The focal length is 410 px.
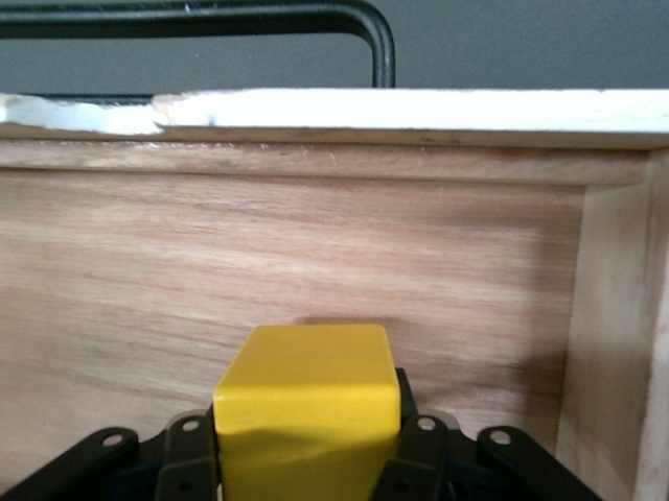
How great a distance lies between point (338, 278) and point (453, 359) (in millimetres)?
58

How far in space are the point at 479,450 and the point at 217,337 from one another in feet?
0.378

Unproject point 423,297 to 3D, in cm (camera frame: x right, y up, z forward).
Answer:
(3.5, -1.9, 16.4)

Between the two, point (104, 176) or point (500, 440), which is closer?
point (500, 440)

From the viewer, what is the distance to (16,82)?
0.283m

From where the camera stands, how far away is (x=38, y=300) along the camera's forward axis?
187 millimetres

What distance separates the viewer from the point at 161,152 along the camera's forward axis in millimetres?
131

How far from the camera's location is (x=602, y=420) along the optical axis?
133 millimetres

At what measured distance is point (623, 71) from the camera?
238mm

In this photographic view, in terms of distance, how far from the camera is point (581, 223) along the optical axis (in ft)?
0.499

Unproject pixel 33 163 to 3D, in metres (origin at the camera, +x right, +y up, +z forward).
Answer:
(-0.108, 0.032, 0.142)

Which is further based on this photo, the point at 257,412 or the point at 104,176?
the point at 104,176

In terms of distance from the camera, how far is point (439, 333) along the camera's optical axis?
166 mm

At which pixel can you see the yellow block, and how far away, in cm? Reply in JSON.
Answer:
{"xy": [305, 422], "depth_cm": 10.3}

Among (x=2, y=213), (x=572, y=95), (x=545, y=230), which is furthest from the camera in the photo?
(x=2, y=213)

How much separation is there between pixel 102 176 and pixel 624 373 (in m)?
0.207

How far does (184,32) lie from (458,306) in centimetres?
14.1

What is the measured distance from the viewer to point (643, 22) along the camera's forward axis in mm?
232
